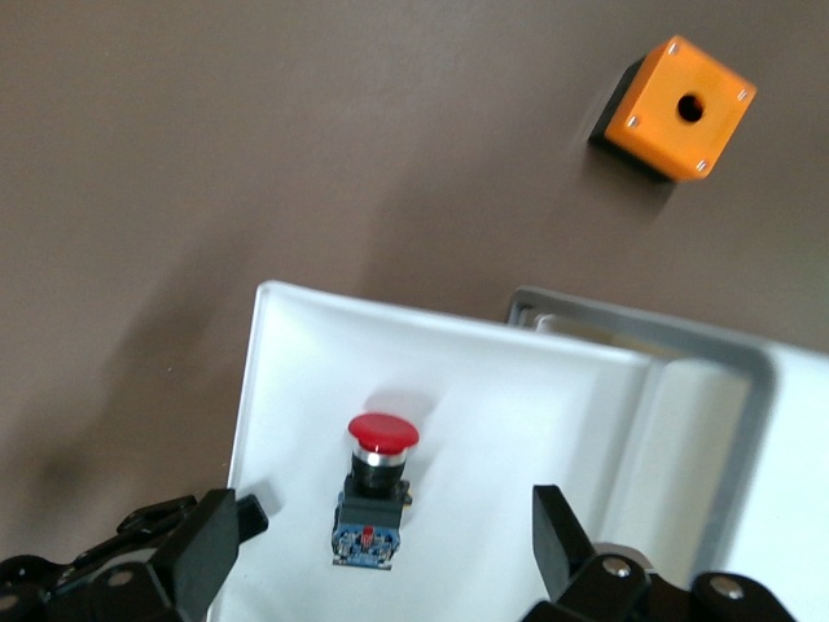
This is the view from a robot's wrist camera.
1. Does the width of the orange box exceed 20 cm?
No.
